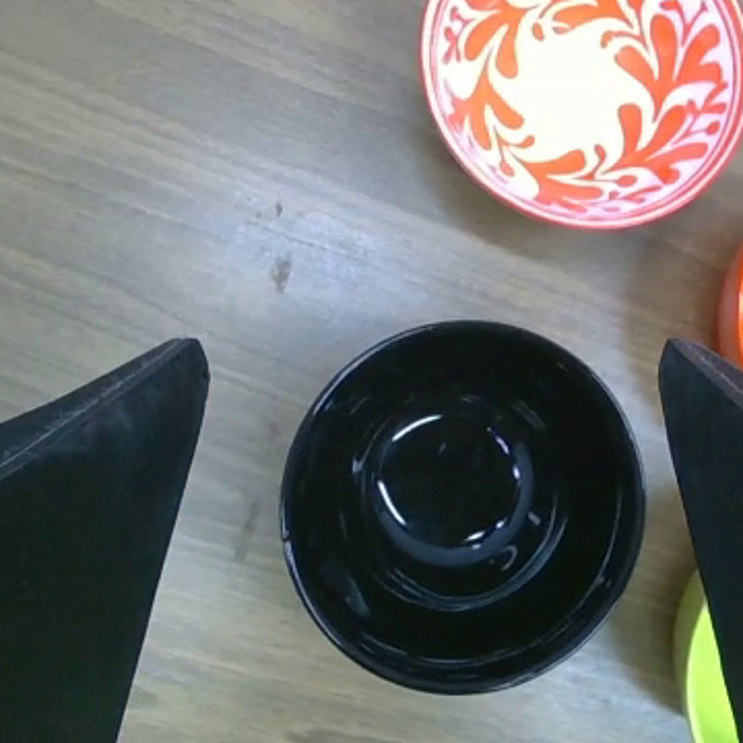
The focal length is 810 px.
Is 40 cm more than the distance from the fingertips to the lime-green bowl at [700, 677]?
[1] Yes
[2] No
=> 1
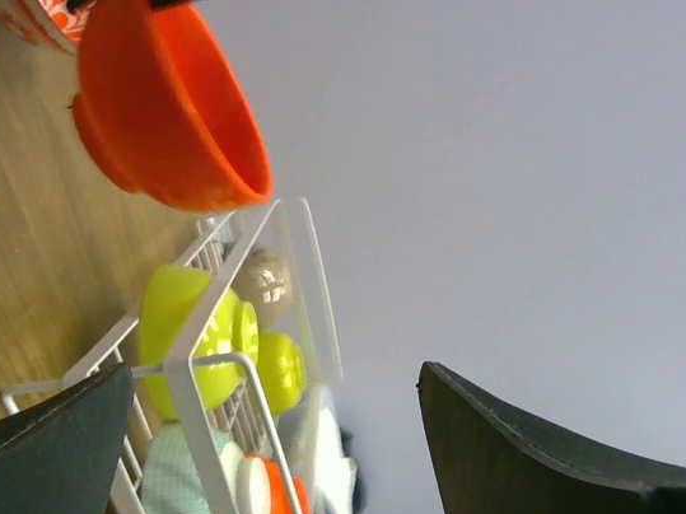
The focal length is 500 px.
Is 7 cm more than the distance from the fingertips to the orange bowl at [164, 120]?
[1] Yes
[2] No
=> 2
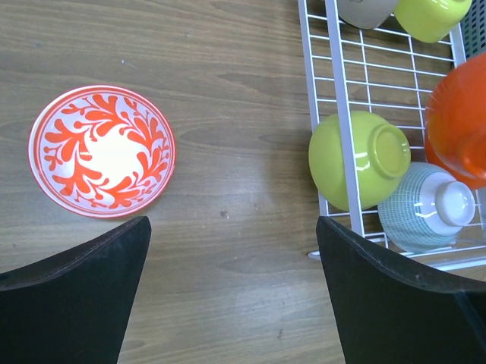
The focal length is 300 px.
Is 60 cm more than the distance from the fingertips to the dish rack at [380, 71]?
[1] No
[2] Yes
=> 2
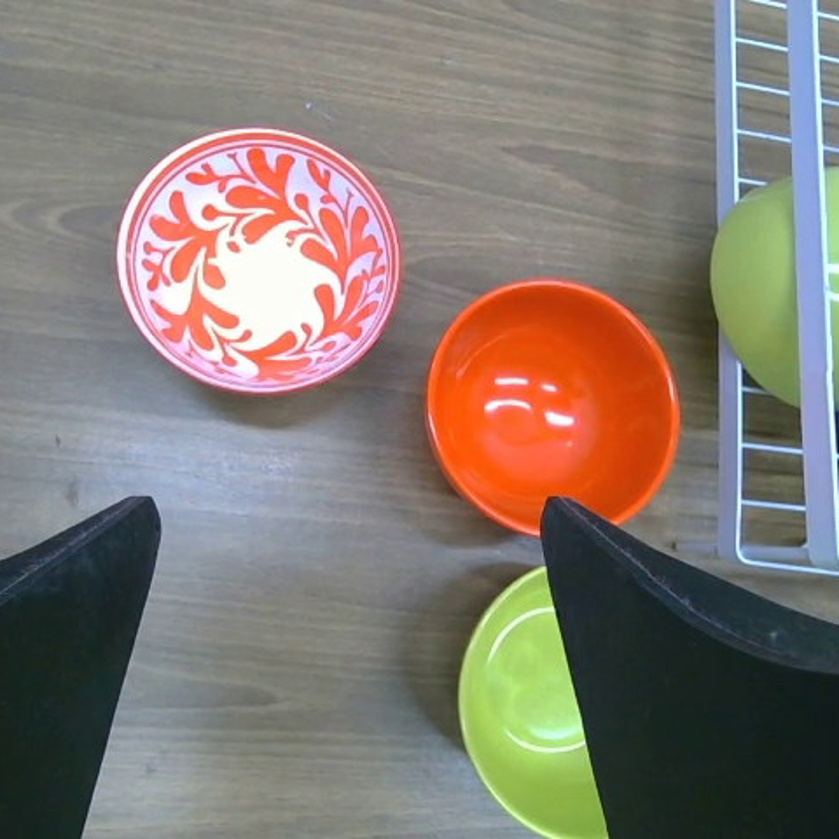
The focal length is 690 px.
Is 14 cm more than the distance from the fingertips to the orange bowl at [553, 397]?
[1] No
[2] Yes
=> 1
